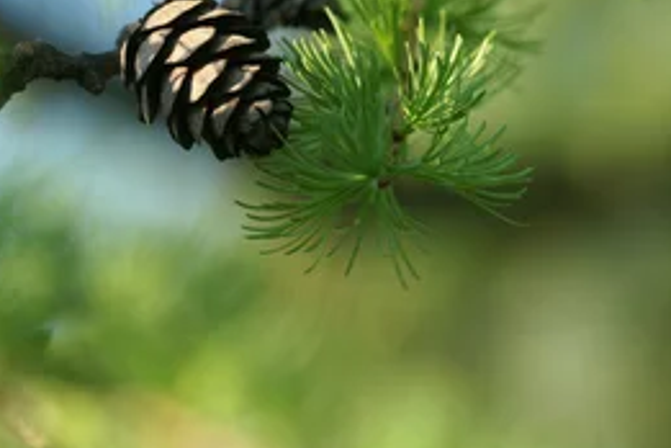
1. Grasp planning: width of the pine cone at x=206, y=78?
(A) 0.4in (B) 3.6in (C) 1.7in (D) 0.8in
D
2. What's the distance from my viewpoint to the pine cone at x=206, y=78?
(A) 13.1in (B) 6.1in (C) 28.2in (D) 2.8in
A
